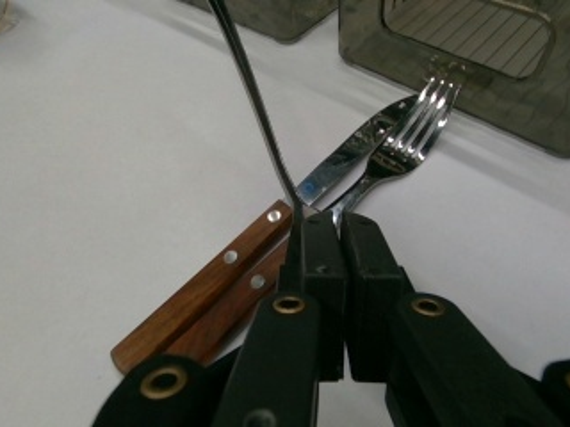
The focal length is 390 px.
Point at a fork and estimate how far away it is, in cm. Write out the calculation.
Pixel: (401, 153)
Edges: (381, 142), (414, 168)
Size in pixels = √((414 - 381)² + (168 - 142)²) = 42 px
Actual size ≈ 2.2 cm
Distance from the camera = focal length × actual size / size in pixels = 390 × 2.2 / 42 = 20.4 cm
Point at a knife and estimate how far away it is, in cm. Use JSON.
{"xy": [179, 314], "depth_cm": 15.6}
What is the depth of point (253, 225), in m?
0.178
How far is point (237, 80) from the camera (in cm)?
25.3
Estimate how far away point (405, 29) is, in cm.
20.4
